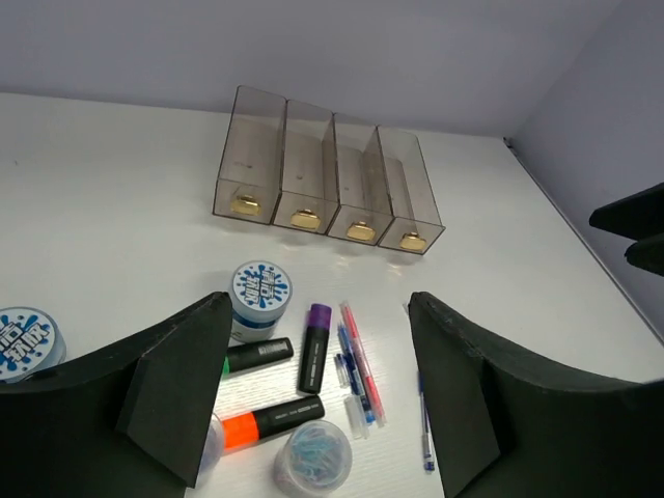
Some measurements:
The remaining forward travel before the fingers are even with the blue pen seen at (354, 372) is 11 cm.
With the gripper as reference, the pink pen seen at (356, 342) sits to the right.
Relative to the camera, the pink pen seen at (356, 342) sits at a depth of 48 cm.
From the hand's current position, the blue pen seen at (354, 372) is to the right.
